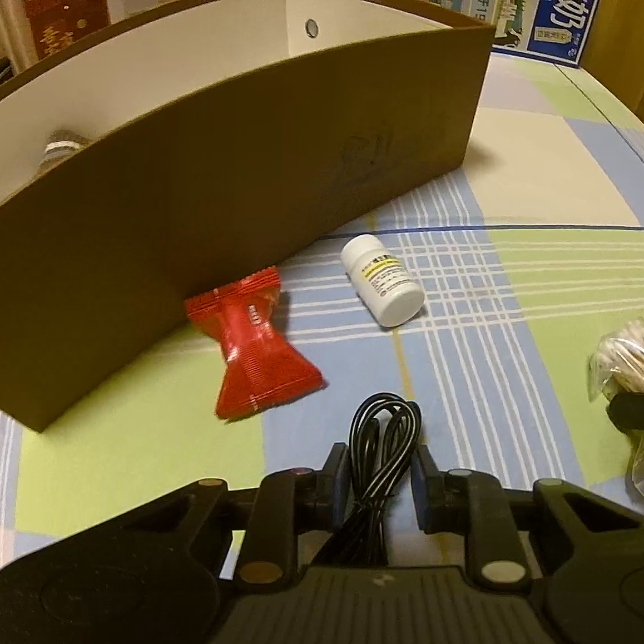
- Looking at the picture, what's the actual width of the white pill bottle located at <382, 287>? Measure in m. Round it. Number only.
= 0.03
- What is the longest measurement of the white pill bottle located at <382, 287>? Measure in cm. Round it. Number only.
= 5
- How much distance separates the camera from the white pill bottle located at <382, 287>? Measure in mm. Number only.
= 200
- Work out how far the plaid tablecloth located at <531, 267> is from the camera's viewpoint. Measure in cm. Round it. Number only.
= 25
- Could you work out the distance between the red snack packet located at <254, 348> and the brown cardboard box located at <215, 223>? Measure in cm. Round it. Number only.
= 6
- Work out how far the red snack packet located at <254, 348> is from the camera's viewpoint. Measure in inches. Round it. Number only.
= 7
